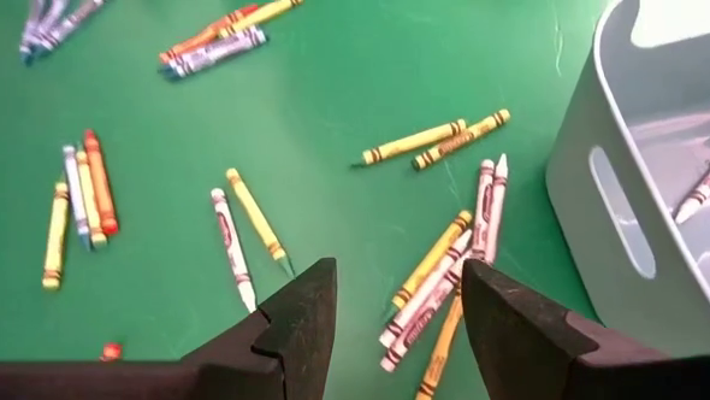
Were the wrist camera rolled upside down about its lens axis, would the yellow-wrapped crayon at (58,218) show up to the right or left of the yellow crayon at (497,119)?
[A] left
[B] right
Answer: B
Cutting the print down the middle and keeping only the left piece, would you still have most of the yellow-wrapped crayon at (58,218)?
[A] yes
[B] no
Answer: A
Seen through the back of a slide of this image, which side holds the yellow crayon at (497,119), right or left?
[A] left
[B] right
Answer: A
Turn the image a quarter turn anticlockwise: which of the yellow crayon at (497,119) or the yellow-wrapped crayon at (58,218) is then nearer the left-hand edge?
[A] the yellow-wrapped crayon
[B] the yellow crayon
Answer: B
